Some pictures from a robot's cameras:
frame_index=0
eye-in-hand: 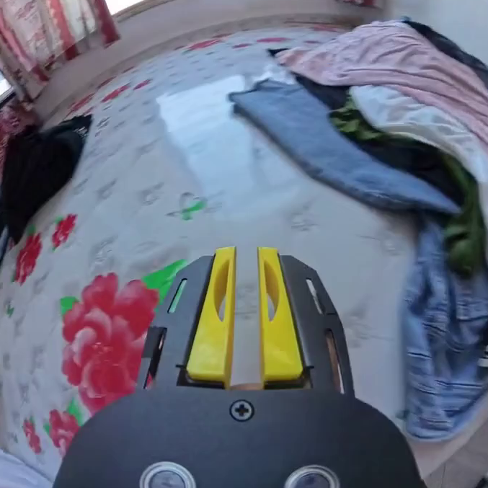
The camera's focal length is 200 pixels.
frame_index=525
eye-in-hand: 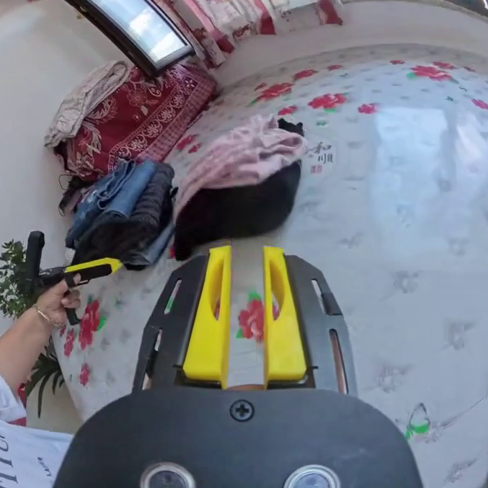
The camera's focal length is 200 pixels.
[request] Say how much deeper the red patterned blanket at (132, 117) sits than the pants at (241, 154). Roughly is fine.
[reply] 688 mm
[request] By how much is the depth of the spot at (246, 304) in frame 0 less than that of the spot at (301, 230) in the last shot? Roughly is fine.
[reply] 197 mm
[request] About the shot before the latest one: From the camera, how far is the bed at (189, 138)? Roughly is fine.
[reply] 402 mm
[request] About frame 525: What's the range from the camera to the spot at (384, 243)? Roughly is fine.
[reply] 329 mm
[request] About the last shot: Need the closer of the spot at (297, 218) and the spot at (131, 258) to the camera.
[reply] the spot at (297, 218)
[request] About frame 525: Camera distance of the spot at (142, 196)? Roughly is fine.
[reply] 574 mm
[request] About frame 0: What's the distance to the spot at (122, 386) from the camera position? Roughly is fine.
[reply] 214 mm
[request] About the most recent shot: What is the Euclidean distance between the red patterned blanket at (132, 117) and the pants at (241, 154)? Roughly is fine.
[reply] 1195 mm
